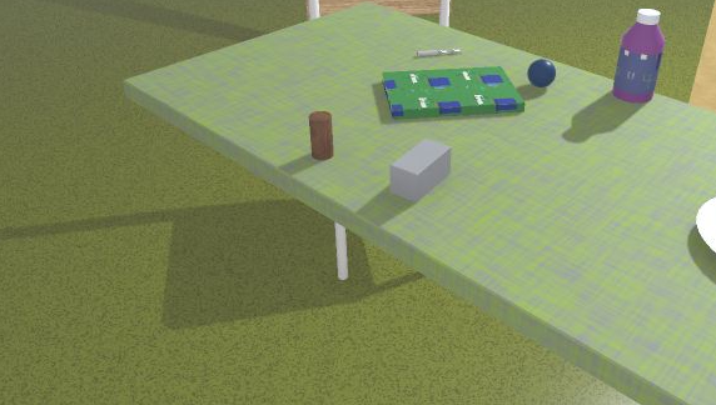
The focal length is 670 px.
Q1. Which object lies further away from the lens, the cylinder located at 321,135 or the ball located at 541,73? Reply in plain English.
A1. Farther: the ball

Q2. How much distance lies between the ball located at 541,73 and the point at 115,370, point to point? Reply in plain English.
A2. They're about 50.1 inches apart.

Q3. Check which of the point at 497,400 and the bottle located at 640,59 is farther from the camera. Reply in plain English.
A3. The point at 497,400 is the more distant one.

